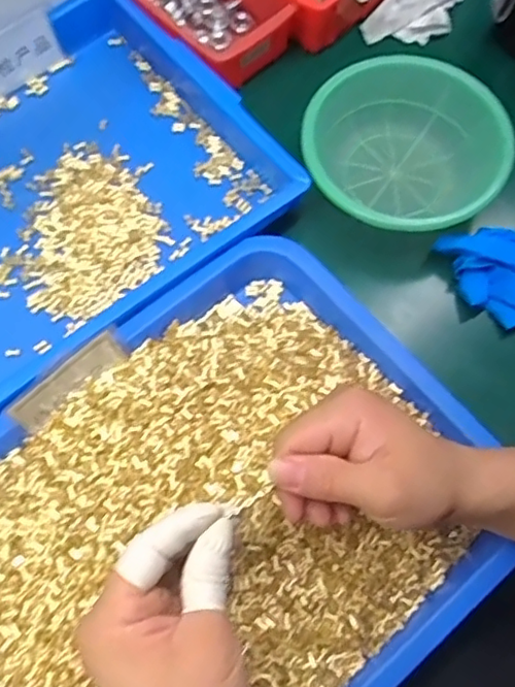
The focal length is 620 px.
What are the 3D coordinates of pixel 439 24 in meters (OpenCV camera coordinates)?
(0.170, -0.298, 0.587)

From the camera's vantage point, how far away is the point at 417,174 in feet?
1.785

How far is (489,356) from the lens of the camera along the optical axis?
49.4 cm

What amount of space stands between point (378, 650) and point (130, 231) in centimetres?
36.4

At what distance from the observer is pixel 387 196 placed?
544mm

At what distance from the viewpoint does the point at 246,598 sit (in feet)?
1.279

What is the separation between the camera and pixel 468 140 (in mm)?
522

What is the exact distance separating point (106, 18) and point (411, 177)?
0.318 meters

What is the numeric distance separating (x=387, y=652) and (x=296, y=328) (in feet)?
0.765

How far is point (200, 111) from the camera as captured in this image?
0.562 meters

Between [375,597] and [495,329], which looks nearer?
[375,597]

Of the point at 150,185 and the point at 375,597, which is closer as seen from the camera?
the point at 375,597

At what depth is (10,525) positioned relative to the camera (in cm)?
41.3

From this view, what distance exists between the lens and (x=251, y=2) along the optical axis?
0.595 meters

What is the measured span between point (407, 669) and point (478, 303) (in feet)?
0.889

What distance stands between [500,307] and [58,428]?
349mm

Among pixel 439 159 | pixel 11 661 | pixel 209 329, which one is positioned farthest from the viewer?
pixel 439 159

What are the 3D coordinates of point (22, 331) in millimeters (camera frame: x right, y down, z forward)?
(-187, -9, 486)

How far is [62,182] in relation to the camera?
53.1cm

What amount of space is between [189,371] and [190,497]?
0.093 meters

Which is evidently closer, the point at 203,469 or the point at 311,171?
the point at 203,469

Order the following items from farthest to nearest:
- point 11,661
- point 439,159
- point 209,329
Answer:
point 439,159
point 209,329
point 11,661

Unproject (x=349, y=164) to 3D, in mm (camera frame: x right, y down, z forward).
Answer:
(81, -157, 551)
